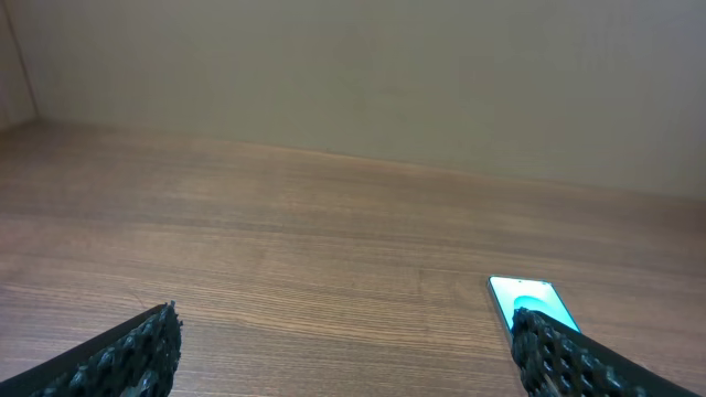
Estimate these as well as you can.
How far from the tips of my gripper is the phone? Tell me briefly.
Straight-line range from the fingertips to the phone: 12.8 inches.
